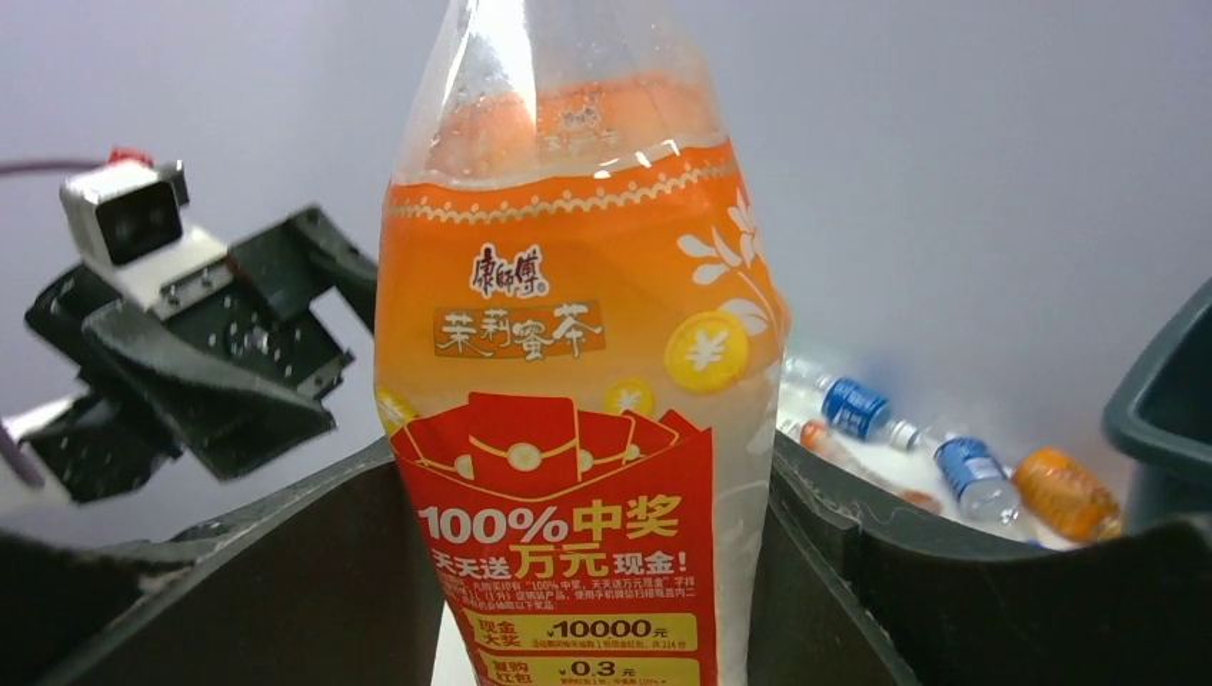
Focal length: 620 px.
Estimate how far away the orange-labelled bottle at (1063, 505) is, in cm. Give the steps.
True size: about 6.5 cm
Edges: (1047, 523), (1091, 474)
Size in pixels = sqrt((1091 - 1047)^2 + (523 - 474)^2) = 66 px
Depth = focal length * true size / size in pixels = 620 * 6.5 / 66 = 61.1 cm
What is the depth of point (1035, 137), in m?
0.585
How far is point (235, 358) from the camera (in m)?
0.333
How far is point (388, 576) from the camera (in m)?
0.096
